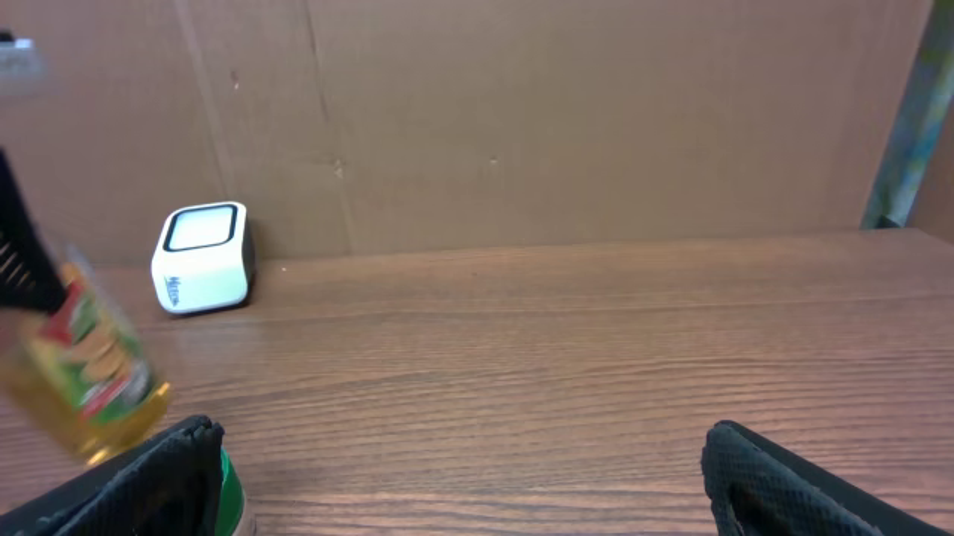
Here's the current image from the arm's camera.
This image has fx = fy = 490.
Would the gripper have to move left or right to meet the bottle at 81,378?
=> Left, I think.
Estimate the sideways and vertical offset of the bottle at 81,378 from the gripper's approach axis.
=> You'd move 196 mm to the left and 79 mm down.
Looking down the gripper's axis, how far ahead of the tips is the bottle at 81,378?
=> Around 120 mm to go.
